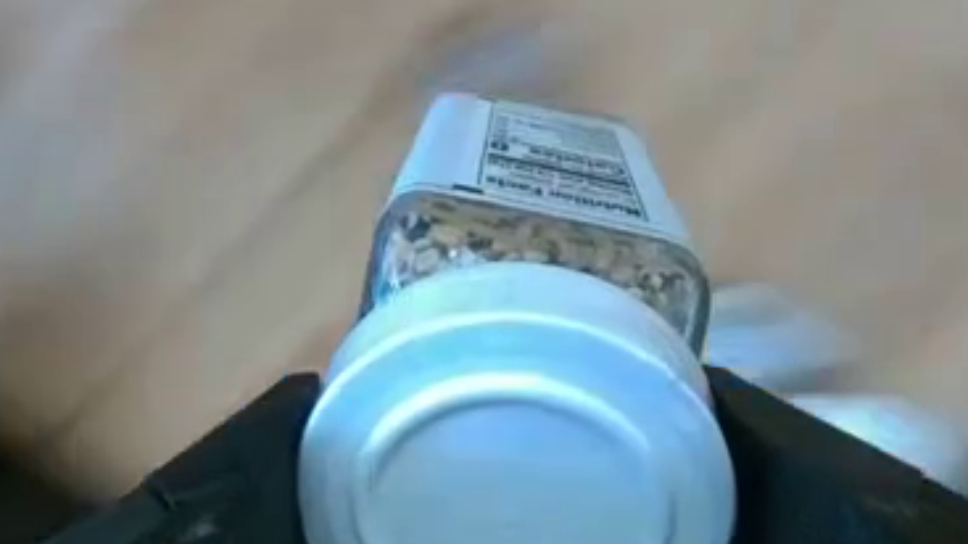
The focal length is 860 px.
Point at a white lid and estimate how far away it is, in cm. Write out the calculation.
Position in the image: (515, 484)
Edges: (302, 468), (729, 468)
Size in pixels = 729 - 302 = 427 px
Actual size ≈ 4.1 cm
Depth = focal length · actual size / size in pixels = 860 · 4.1 / 427 = 8.3 cm
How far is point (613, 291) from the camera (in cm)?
8.6
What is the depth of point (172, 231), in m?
0.308
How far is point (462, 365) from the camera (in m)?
0.080
